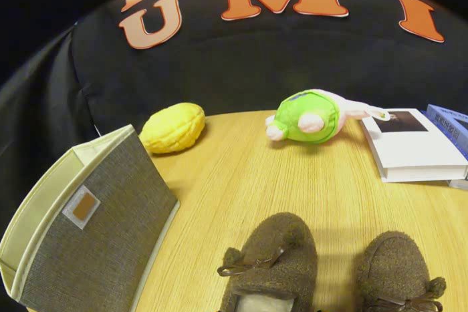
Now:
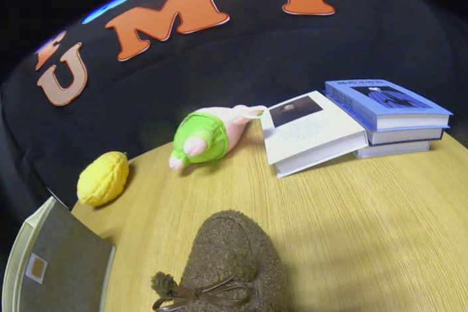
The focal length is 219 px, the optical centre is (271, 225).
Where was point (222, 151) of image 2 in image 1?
[325, 137]
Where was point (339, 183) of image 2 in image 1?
[435, 204]
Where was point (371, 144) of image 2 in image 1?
[466, 178]
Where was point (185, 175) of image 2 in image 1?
[276, 148]
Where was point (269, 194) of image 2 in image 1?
[374, 195]
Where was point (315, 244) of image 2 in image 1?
hidden
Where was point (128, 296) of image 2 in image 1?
[190, 268]
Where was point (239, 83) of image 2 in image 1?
[344, 75]
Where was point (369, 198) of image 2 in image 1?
[458, 224]
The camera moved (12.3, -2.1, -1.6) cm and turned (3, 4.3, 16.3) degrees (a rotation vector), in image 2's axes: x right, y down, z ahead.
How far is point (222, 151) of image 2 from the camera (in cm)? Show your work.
Same point in image 1: (325, 137)
Lens distortion: too large to triangulate
Depth by eye ≈ 41.1 cm
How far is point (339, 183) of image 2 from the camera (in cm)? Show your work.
Same point in image 1: (435, 204)
Lens distortion: too large to triangulate
Depth by eye ≈ 32.3 cm
